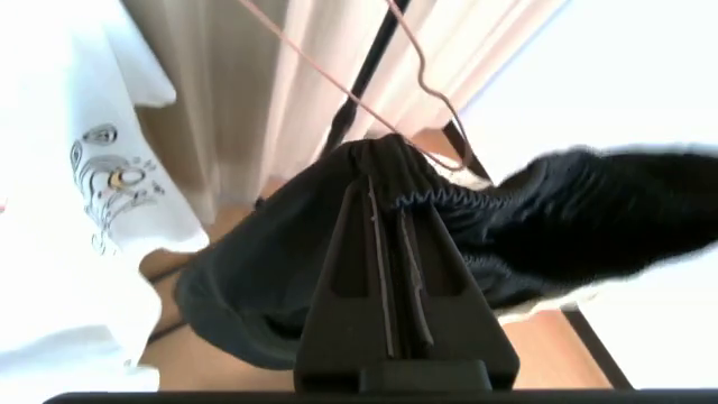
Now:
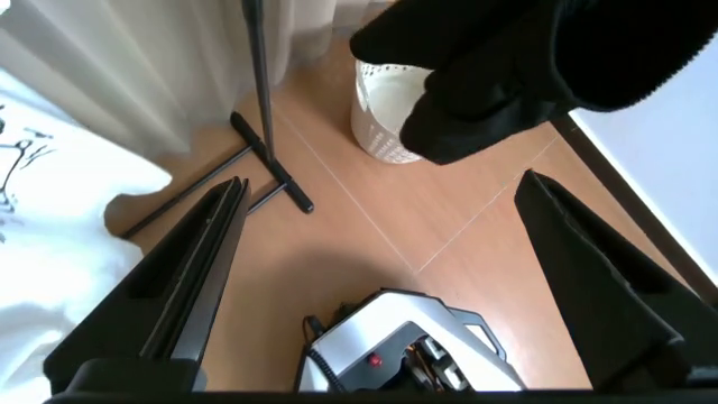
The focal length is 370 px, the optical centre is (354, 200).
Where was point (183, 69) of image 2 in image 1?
[239, 157]
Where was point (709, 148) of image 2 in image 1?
[657, 302]
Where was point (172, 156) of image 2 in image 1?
hidden
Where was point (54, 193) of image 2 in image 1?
[132, 234]
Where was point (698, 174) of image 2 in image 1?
[650, 324]
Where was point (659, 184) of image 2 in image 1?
[618, 328]
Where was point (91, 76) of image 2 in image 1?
[183, 152]
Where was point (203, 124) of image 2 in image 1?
[231, 203]
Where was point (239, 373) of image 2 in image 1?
out of view
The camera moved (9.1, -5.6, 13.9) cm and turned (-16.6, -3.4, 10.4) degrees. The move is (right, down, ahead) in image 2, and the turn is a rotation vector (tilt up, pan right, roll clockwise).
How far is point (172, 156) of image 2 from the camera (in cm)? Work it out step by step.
Same point in image 1: hidden, so can't triangulate
Depth by eye ≈ 113.5 cm
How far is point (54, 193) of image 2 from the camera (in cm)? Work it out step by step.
Same point in image 1: (132, 234)
Lens distortion: small
Corrected for the turn = (132, 234) rotated by (16.6, 3.4, -10.4) degrees = (161, 164)
Shift in x = 161 - 54 = 107 px
Pixels from centre = 161 - 354 = -193 px
Depth = (focal length * move right - pixels from centre * move ahead) / shift = (370 * 9.1 - (-193) * 13.9) / 107 = (3367 - (-2682.7)) / 107 = 6049.7 / 107 = 56.5 cm
